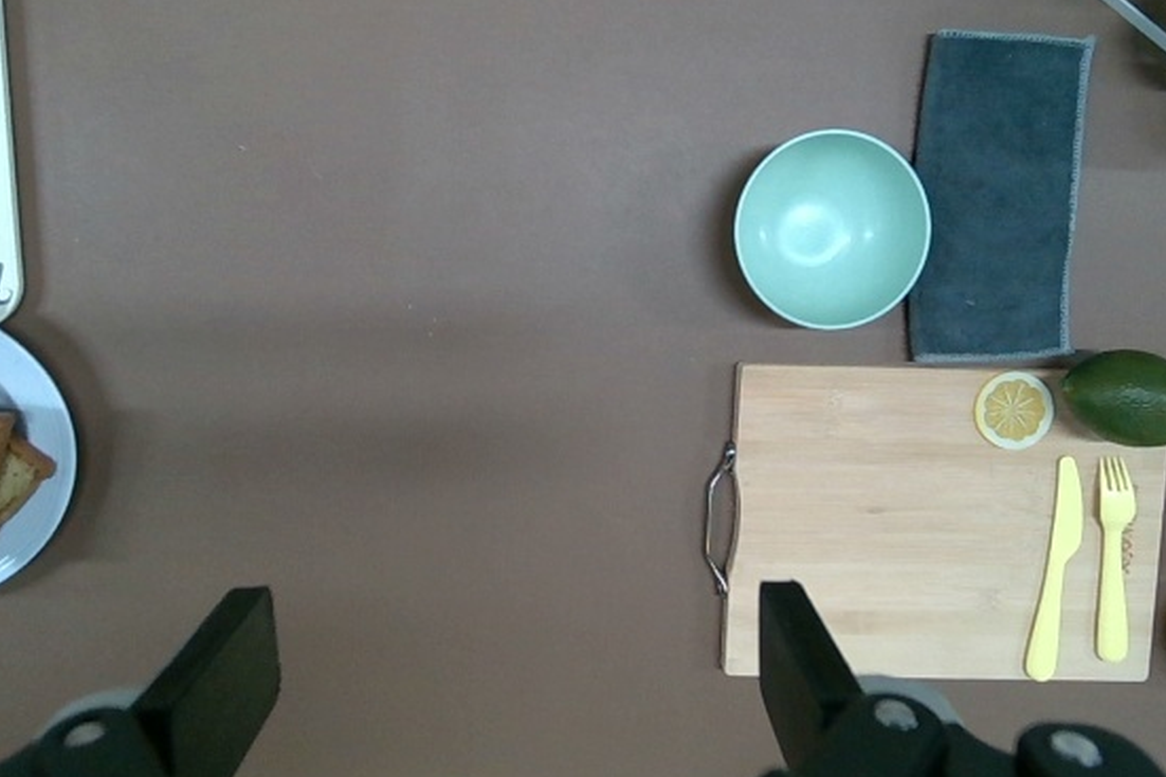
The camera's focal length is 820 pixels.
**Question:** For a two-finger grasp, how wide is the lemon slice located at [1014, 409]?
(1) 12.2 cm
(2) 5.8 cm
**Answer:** (2)

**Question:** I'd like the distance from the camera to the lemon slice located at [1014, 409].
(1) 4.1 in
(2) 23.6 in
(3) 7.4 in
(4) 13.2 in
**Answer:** (2)

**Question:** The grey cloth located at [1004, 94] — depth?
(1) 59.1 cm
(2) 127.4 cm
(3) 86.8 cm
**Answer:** (1)

